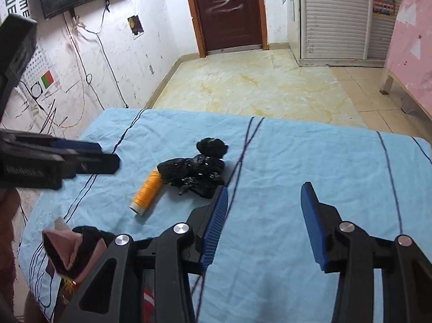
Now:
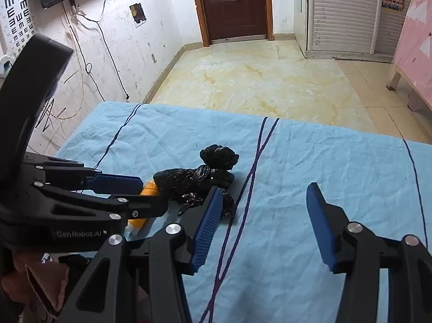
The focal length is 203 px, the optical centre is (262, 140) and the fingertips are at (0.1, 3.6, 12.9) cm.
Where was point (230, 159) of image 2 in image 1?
[221, 149]
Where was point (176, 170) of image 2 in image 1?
[176, 160]
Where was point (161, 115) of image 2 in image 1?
[163, 118]
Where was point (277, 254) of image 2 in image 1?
[260, 226]
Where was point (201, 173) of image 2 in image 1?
[197, 160]
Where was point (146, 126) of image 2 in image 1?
[149, 127]
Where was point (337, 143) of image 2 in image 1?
[313, 136]
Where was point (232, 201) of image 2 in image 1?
[223, 182]
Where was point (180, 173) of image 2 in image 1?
[179, 161]
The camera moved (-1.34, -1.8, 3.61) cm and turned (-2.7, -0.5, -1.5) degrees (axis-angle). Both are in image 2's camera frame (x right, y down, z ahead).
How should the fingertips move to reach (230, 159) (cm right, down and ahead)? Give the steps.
In image 1: (221, 149)
Lens distortion: small
Corrected for the turn = (221, 149) rotated by (2.7, 0.5, 1.5) degrees = (223, 138)
Shift in y = 138 - 159 = -21 px
Pixels from centre = 138 - 140 = -2 px
Depth = (focal length * move down - pixels from centre * move ahead) / shift = (203 * (-1.8) - (-2) * 3.61) / (-21) = (-365.4 - (-7.22)) / (-21) = -358.18 / (-21) = 17.1 cm
Right of the camera = (x - centre x) * depth / focal length = (230 - 262) * 17.1 / 203 = -2.7 cm
Down from the camera = (y - centre y) * depth / focal length = (159 - 140) * 17.1 / 203 = 1.6 cm
Offset = (right, down, depth) - fingertips = (-2.7, 1.6, 17.1) - (0.1, 3.6, 12.9) = (-2.8, -2.0, 4.2) cm
Would the fingertips close on that exact spot? no
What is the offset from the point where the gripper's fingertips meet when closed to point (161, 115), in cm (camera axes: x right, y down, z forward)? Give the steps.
In image 1: (163, 118)
Lens distortion: too large to triangulate
Depth ≈ 24.8 cm
Right of the camera ≈ -13.6 cm
Down from the camera ≈ -3.3 cm
Offset = (right, down, depth) - fingertips = (-13.6, -3.3, 24.8) - (0.1, 3.6, 12.9) = (-13.7, -6.9, 11.9) cm
Would the fingertips close on that exact spot? no
